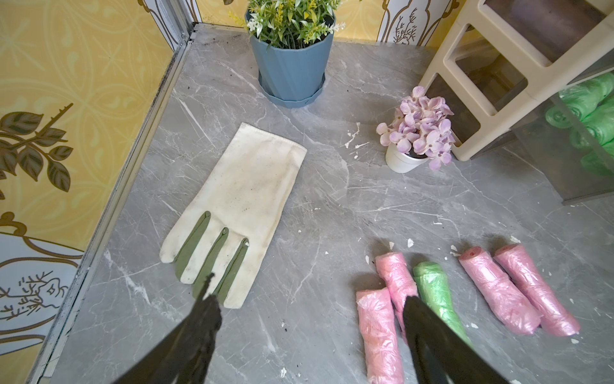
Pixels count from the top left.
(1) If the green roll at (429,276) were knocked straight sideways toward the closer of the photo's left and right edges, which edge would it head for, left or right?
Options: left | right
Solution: right
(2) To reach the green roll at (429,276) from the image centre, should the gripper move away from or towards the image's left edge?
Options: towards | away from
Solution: away from
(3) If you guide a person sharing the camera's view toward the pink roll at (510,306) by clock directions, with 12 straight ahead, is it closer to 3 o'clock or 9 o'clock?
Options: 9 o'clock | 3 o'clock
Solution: 3 o'clock
